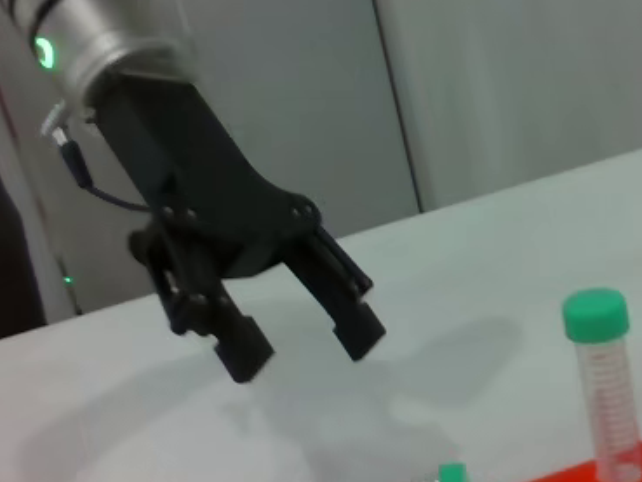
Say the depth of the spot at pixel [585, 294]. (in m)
Approximately 0.36 metres.
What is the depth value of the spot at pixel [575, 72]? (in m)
Looks like 1.64 metres.
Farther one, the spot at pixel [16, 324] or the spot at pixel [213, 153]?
the spot at pixel [16, 324]
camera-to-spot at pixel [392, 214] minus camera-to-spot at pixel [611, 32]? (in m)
1.28 metres more distance.
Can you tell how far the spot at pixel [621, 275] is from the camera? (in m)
Maybe 0.68 metres.
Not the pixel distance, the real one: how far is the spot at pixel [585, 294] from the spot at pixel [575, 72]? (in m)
The distance is about 1.36 metres.
